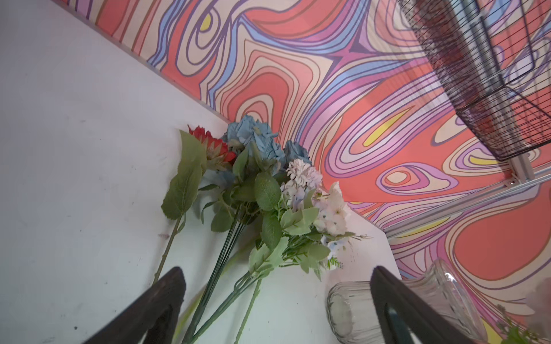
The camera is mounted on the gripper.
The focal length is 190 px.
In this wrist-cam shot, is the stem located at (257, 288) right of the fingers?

no

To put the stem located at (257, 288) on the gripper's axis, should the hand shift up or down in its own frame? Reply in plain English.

For pointing at the stem located at (257, 288), the required vertical shift in the end effector's frame is down.

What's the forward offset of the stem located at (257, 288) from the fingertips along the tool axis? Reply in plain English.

The approach depth from the fingertips to the stem located at (257, 288) is about 12.6cm.

